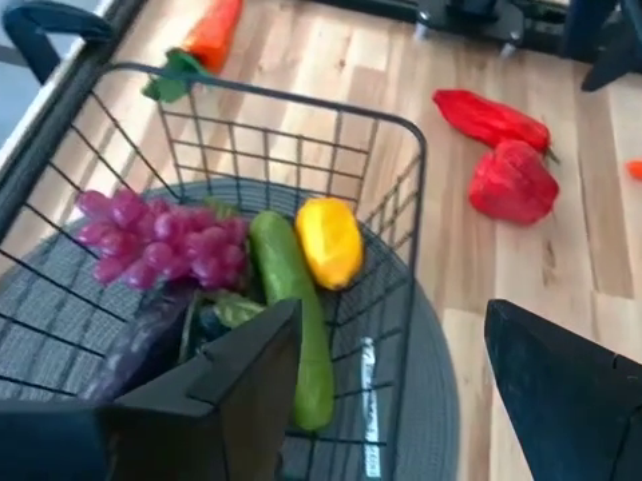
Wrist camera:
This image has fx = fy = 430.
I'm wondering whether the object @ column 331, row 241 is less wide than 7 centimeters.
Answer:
yep
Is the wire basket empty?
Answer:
No, it is not.
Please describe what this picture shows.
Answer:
The picture shows a wire basket containing assorted produce on a round grey mat, with further produce lying on a wooden surface and dark gripper fingers in the foreground.
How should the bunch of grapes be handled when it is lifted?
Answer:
It should be grasped gently so that the grapes are neither crushed nor detached.
